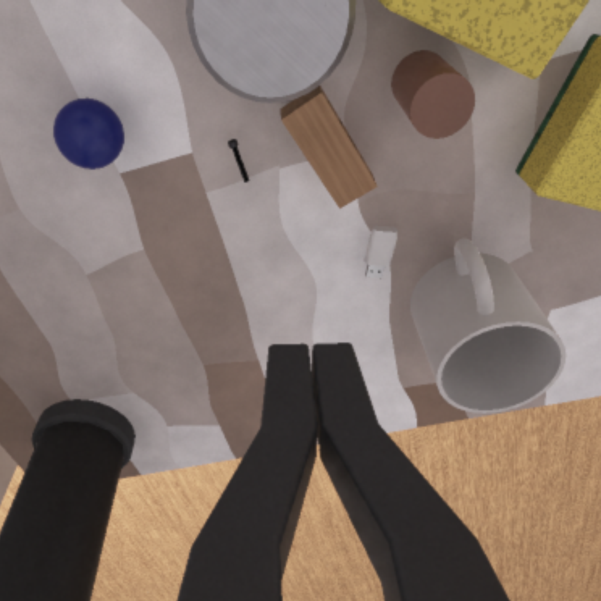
claw tip to the mug seen at <491, 356> distance ... 32.1 cm.
range to the block seen at <328, 146> ... 32.1 cm.
side shift to align with the bolt seen at <239, 162> ... 2.6 cm left.
the cylinder seen at <432, 94> L/R of the gripper ... Right.
the USB stick seen at <380, 249> L/R of the gripper ... Right.
